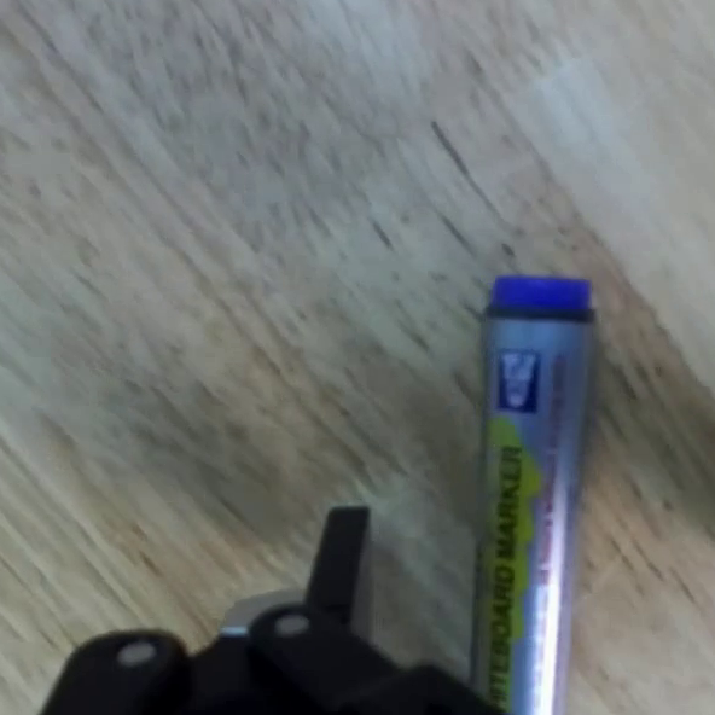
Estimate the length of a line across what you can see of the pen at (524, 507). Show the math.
Physical span ≈ 1.7 cm
Endpoints: (481, 506), (578, 510)
Span in pixels = √((578 - 481)² + (510 - 506)²) = 97 px
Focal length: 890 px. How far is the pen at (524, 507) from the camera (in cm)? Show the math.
Depth = focal length · physical span / span in pixels = 890 · 1.7 / 97 = 15.6 cm
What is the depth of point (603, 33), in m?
0.15
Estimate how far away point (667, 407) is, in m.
0.17
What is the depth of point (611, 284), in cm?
16.1
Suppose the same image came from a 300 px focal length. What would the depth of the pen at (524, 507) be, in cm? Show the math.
Depth = focal length · physical span / span in pixels = 300 · 1.7 / 97 = 5.3 cm
